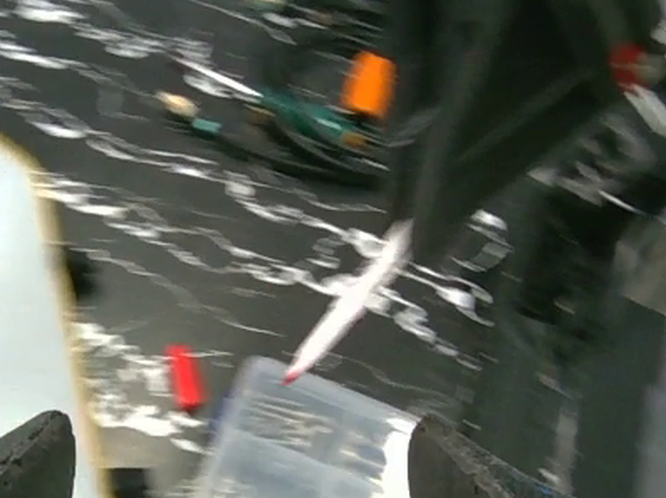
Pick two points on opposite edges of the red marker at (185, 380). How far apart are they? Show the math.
Actual size ~ 4.3 cm
Endpoints: (179, 345), (192, 411)
Size in the image = sqrt((192 - 179)**2 + (411 - 345)**2) = 67 px
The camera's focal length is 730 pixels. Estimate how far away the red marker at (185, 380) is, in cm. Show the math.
Depth = focal length * actual size / size in the image = 730 * 4.3 / 67 = 46.9 cm
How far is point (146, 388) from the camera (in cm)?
45.0
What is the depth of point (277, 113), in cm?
54.7
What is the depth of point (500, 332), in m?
0.508
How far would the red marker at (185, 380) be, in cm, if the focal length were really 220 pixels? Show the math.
Depth = focal length * actual size / size in the image = 220 * 4.3 / 67 = 14.1 cm
